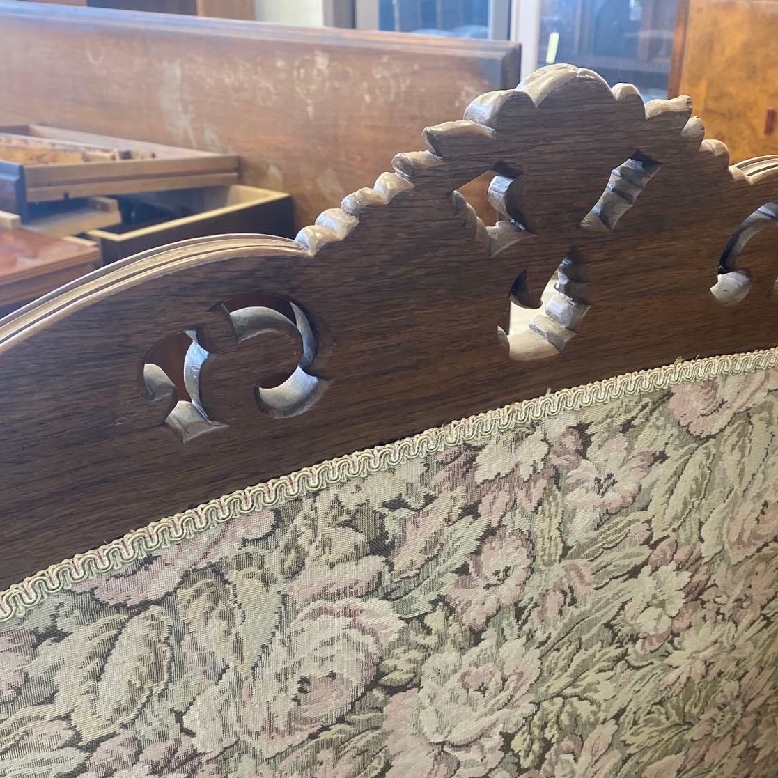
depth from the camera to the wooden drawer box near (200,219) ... 200.8 centimeters
